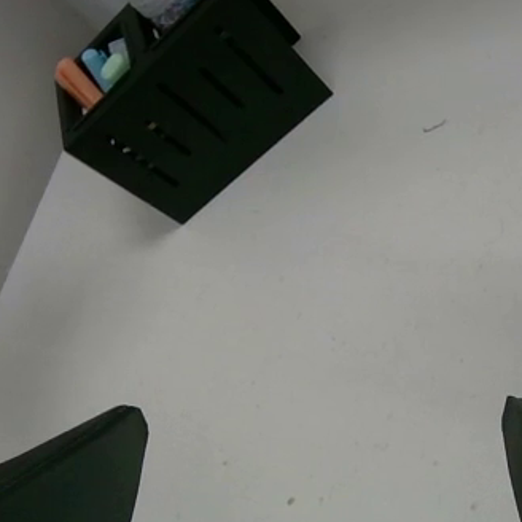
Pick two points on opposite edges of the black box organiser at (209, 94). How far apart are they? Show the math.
Physical span ~ 16.0 cm
Edges: (116, 17), (249, 164)
Span in pixels = sqrt((249 - 116)**2 + (164 - 17)**2) = 198 px
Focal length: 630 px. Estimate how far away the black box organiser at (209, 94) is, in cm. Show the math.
Depth = focal length * physical span / span in pixels = 630 * 16.0 / 198 = 50.9 cm
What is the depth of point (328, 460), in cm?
41.2
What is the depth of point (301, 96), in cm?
53.1
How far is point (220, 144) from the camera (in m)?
0.539
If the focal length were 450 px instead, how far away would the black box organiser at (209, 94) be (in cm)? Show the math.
Depth = focal length * physical span / span in pixels = 450 * 16.0 / 198 = 36.4 cm
